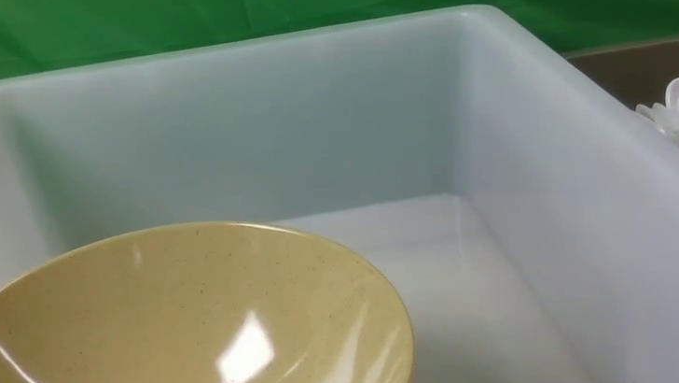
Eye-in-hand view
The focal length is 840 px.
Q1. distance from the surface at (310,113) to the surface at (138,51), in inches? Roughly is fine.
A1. 6 in

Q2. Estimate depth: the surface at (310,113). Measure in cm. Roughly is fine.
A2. 66 cm

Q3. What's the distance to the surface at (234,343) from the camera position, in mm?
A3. 442 mm

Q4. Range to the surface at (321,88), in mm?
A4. 651 mm

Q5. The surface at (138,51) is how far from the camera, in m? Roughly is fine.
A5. 0.69 m

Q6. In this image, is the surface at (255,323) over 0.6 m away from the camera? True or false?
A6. false

